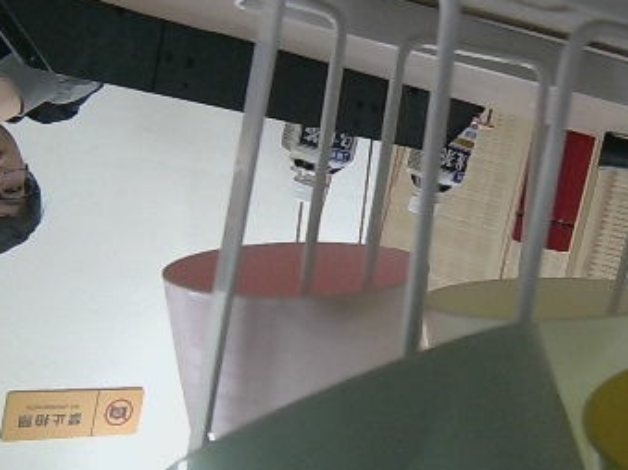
- Point (108, 10) or point (439, 73), which one's closer?
= point (439, 73)
- Order point (119, 32) and point (247, 378) by distance to the camera: which is closest?
= point (247, 378)
- Quick one: point (4, 6) or point (506, 382), which is farther out from the camera?
= point (4, 6)
- Would you say point (125, 65) sits under 30 centimetres away from the camera?
= no
- For the log: distance between point (119, 32) and point (4, 6) in centimetres?
= 6.5
- How distant is point (125, 65) from point (506, 382) in centimetres?
= 46.2
- Quick check: how far is point (247, 378) from point (439, 73) in centimetres?
= 10.1
